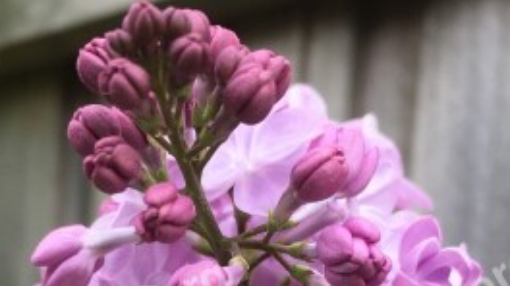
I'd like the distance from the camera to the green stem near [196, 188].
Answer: 19.6 cm
